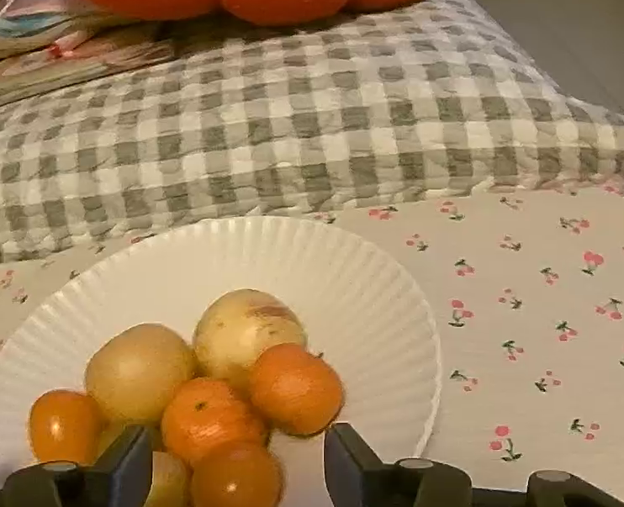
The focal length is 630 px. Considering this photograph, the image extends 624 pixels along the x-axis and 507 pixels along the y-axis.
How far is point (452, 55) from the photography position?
0.41 m

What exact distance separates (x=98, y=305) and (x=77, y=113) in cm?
19.0

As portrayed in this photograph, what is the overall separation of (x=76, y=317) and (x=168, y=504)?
130 millimetres

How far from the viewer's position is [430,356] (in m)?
0.23

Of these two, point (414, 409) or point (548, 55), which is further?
point (548, 55)

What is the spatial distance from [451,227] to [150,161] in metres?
0.20

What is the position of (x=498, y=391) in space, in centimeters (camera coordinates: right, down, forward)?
(8.6, 6.1, 27.1)

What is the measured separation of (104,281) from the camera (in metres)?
0.32

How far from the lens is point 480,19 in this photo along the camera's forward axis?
1.613 ft

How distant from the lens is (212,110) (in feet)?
1.33

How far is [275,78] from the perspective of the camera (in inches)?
16.27

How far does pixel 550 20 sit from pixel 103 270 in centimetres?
166.0

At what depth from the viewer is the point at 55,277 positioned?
1.234 feet

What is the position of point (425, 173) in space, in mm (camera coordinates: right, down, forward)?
(72, -50, 387)

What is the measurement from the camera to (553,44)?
148.7 centimetres

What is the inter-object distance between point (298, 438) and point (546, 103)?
27.1 cm

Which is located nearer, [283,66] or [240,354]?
[240,354]

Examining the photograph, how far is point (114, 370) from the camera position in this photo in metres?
0.25

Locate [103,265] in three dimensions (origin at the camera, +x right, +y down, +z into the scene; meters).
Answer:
(-0.111, 0.006, 0.322)

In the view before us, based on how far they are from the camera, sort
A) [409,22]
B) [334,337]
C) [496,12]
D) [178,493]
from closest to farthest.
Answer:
[178,493] < [334,337] < [409,22] < [496,12]

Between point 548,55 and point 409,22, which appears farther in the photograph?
point 548,55

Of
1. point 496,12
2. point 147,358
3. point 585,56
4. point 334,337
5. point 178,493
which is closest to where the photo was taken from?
point 178,493

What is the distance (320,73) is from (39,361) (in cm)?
25.7
